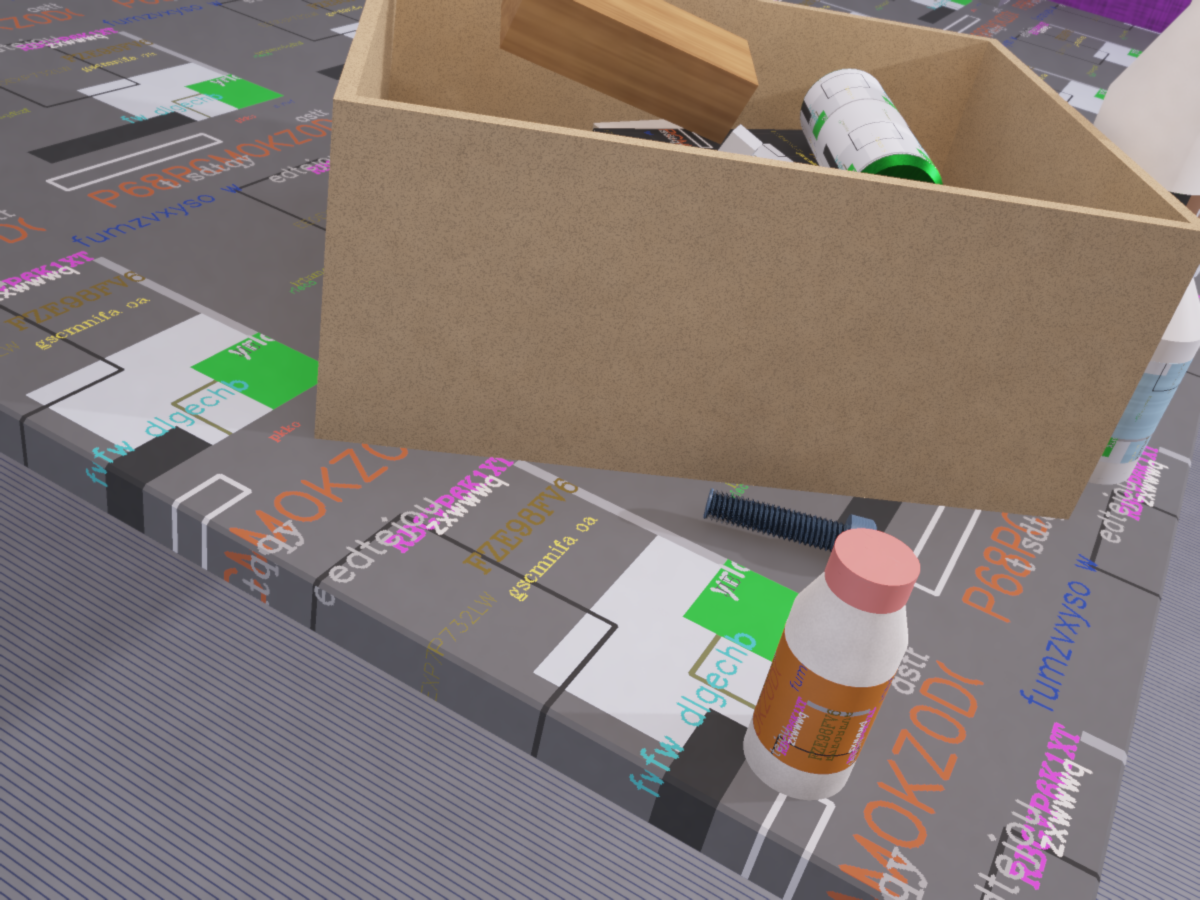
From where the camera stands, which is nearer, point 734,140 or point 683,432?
point 683,432

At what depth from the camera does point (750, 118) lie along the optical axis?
2.647ft

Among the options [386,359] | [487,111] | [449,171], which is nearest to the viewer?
[449,171]

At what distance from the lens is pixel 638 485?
1.968 feet

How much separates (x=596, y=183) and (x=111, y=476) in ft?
0.834

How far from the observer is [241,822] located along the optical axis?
115.9cm

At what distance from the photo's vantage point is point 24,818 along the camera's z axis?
1.120m

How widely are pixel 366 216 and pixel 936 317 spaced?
0.880 ft

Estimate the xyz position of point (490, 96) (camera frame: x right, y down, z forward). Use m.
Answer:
(-0.072, -0.232, 0.786)

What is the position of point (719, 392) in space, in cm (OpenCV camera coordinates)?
(5.8, -2.8, 58.3)

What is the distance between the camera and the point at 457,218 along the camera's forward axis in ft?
1.711

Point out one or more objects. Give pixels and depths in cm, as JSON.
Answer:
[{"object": "bottle", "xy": [833, 667], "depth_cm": 41.5}, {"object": "cube", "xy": [741, 142], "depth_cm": 68.3}]

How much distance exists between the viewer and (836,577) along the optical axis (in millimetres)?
409

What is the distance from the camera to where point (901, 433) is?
605 mm

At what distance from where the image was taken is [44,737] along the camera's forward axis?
119.7 cm

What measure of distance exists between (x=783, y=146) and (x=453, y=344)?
0.297m

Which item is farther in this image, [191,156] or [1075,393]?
[191,156]

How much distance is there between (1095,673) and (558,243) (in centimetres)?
31.2
